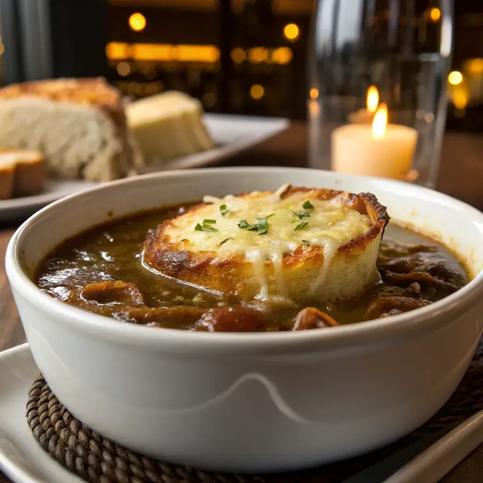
| the block of butter z distance from camera (cm) | 59.4 |
| the golden-brown cheese crust max extent (cm) | 7.2 |
| the lit candle at (374, 148)_width (cm) | 4.8 |
| the block of butter_width (cm) | 5.7 |
| 3D dist the block of butter at (168, 125) to the chopped parsley garnish at (257, 226) (cm) | 33.1 |
| nearer of the caramelized onion at (313, 320) and the lit candle at (374, 148) | caramelized onion |
